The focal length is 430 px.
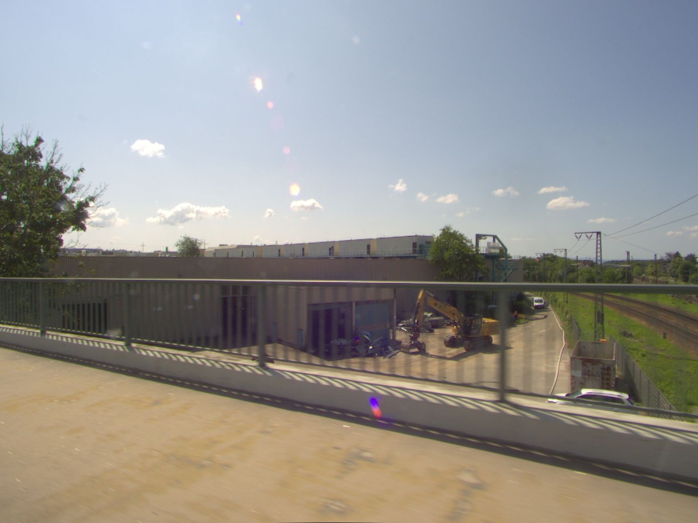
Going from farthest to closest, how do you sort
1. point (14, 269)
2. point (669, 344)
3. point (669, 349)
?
point (669, 344) > point (669, 349) > point (14, 269)

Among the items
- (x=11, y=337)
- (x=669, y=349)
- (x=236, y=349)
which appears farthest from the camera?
(x=669, y=349)

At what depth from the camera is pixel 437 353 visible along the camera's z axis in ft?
143

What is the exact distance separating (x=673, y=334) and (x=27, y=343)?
7303 centimetres

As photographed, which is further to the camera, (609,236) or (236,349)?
(609,236)

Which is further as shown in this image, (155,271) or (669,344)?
(669,344)

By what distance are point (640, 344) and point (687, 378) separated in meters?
16.1

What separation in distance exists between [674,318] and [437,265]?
1687 inches

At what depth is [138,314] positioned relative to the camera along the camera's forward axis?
5.69 meters

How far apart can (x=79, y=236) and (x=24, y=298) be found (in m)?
11.7

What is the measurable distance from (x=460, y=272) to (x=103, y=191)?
54498 millimetres

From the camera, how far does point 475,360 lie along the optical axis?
4063cm

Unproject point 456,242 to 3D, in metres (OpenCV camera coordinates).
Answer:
(16.86, -2.86, 68.01)

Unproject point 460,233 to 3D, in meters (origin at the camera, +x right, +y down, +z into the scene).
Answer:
(18.09, -4.31, 71.01)

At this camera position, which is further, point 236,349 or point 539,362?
point 236,349

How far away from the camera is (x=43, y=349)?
6.62 meters

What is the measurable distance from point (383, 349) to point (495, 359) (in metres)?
10.6

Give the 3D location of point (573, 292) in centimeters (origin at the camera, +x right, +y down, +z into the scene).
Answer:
(159, 21, 311)

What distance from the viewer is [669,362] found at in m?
41.8

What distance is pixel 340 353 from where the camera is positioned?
138 feet

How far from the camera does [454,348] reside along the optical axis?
151 feet

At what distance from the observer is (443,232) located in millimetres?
69012

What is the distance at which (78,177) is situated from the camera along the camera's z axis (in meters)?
17.8
